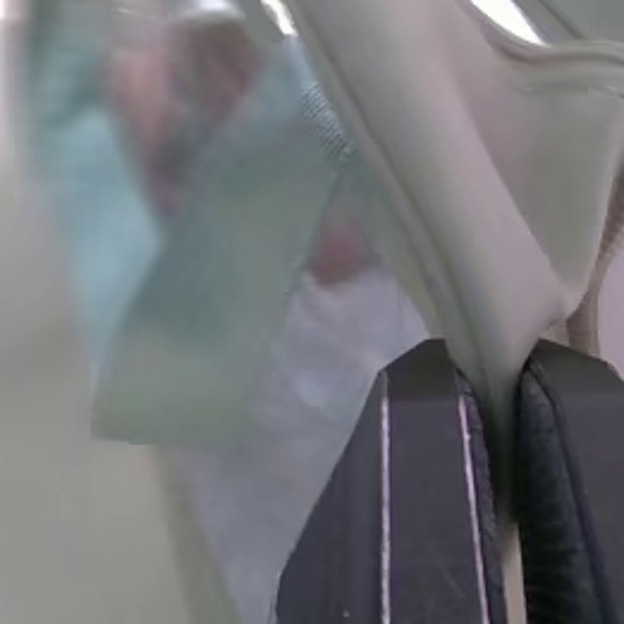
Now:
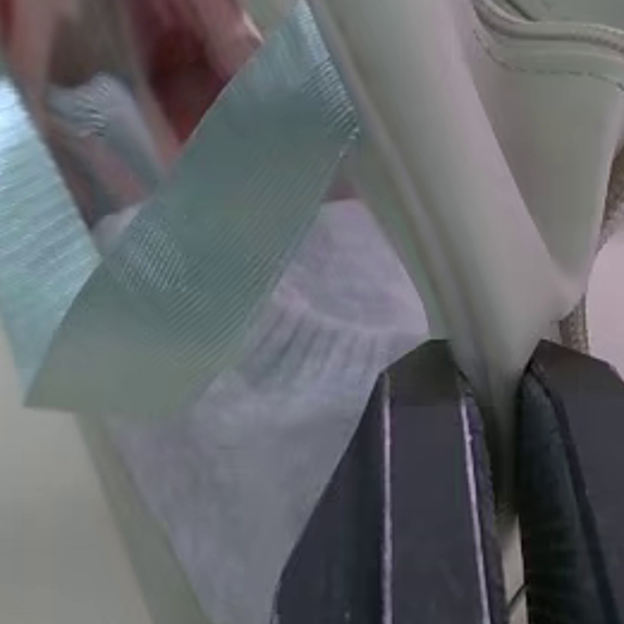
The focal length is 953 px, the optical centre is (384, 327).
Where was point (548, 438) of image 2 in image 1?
on the gripper
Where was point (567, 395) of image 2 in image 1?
on the gripper
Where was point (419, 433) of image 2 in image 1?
on the gripper
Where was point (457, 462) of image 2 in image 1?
on the gripper
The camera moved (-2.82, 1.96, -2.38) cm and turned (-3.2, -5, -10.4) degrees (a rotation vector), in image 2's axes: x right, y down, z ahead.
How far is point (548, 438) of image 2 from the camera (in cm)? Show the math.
Match in image 1: it moves with the camera, so can't triangulate
Estimated depth ≈ 7.4 cm
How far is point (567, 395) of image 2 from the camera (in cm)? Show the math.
Match in image 1: it moves with the camera, so can't triangulate
Estimated depth ≈ 7.7 cm
